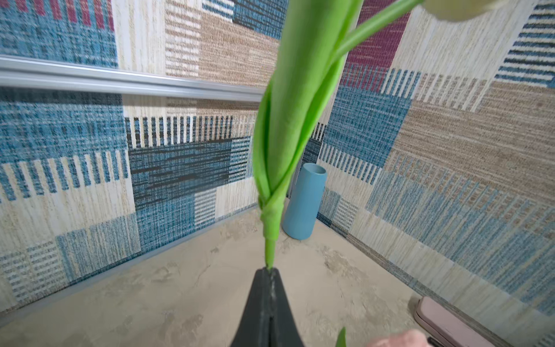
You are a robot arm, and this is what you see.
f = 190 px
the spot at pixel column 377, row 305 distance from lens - 47.4 centimeters
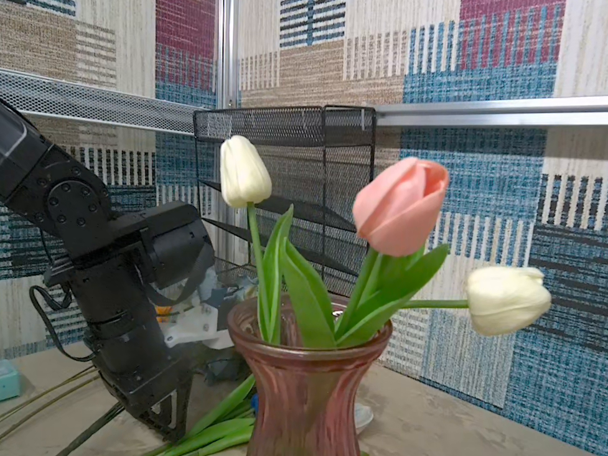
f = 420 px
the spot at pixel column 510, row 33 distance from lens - 56.1 centimeters
